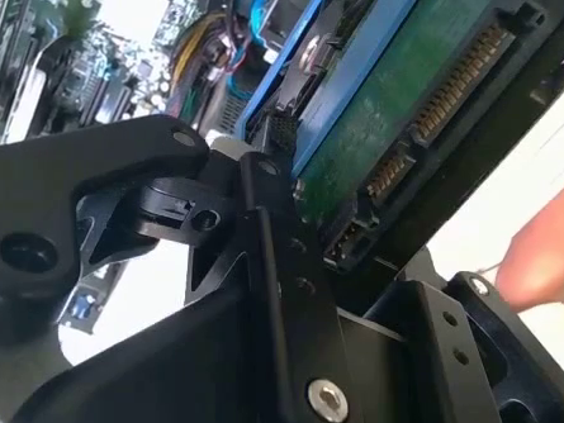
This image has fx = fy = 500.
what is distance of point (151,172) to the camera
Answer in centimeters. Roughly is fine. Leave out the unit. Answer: 10
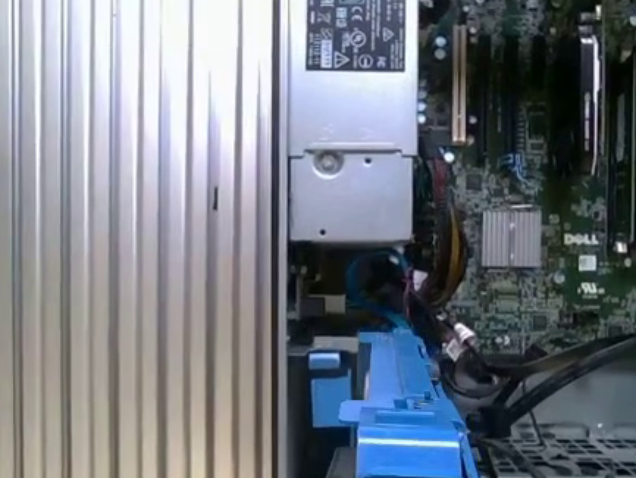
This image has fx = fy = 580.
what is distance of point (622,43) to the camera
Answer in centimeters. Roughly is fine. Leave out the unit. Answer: 42
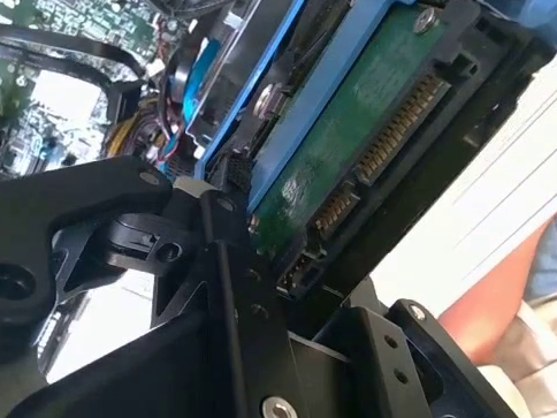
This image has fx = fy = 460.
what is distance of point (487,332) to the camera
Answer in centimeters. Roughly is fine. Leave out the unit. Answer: 65
